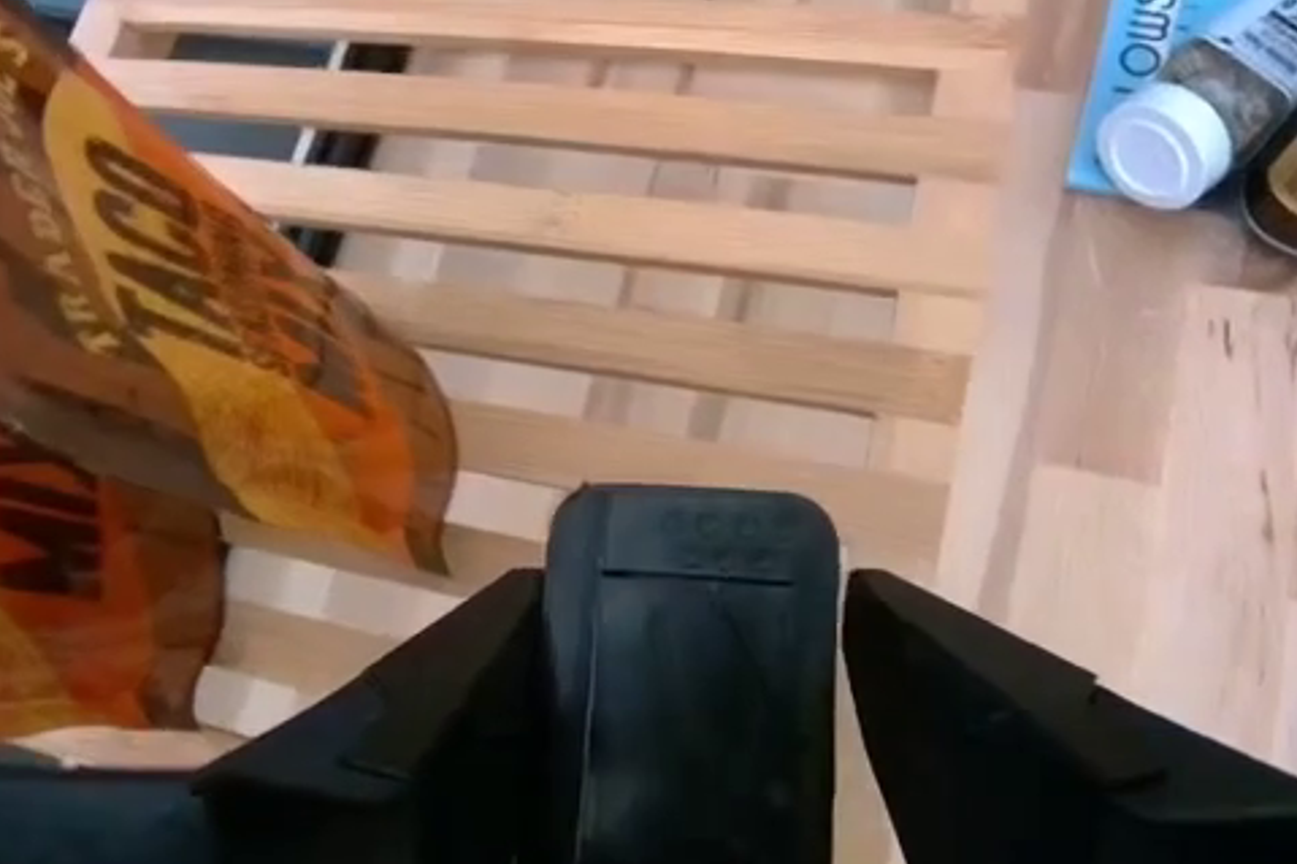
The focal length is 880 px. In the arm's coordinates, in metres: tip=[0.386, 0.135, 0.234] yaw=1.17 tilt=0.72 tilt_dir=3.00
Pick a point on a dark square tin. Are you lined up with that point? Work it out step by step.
Dark square tin: at (694, 719)
Where the gripper would land if it went straight down: (687, 623)
Offset right in the picture ≈ 0.003 m
Offset up in the picture ≈ -0.013 m
Picture right, in the arm's axes = (cos(yaw), sin(yaw)) = (cos(1.17), sin(1.17)) = (0.390, 0.921)
Picture up, in the arm's axes = (-sin(yaw), cos(yaw)) = (-0.921, 0.390)
Move = offset right · picture right + offset up · picture up = 0.003 · (0.390, 0.921) + (-0.013) · (-0.921, 0.390) = (0.013, -0.002) m
Goal = tip + move = (0.386, 0.135) + (0.013, -0.002) = (0.399, 0.133) m
Distance to move = √(0.013² + (-0.002)²) = 0.013 m
Lined up (within 0.02 m)? 0.013 < 0.02, so yes
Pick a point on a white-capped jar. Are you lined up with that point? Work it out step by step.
White-capped jar: at (1181, 120)
Where the gripper would land if it went straight down: (687, 623)
Offset right in the picture ≈ 0.153 m
Offset up in the picture ≈ 0.195 m
Picture right, in the arm's axes = (cos(yaw), sin(yaw)) = (cos(1.17), sin(1.17)) = (0.390, 0.921)
Picture up, in the arm's axes = (-sin(yaw), cos(yaw)) = (-0.921, 0.390)
Move = offset right · picture right + offset up · picture up = 0.153 · (0.390, 0.921) + 0.195 · (-0.921, 0.390) = (-0.120, 0.217) m
Goal = tip + move = (0.386, 0.135) + (-0.120, 0.217) = (0.266, 0.352) m
Distance to move = √((-0.120)² + 0.217²) = 0.248 m
Lined up (within 0.02 m)? 0.248 ≥ 0.02, so no
